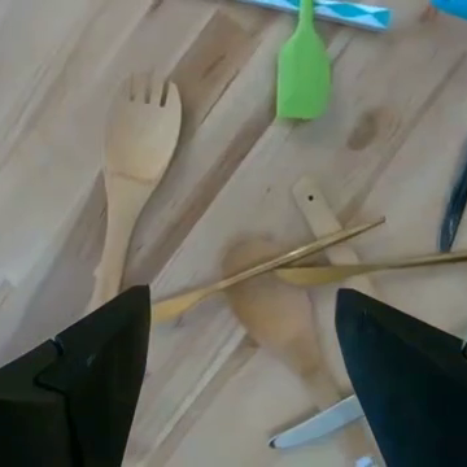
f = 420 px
The arm's lateral step to align the jaws with the wooden fork at <129, 169> is 0.07 m left.
Seen from the camera, the wooden fork at <129, 169> lies at a depth of 0.33 m.
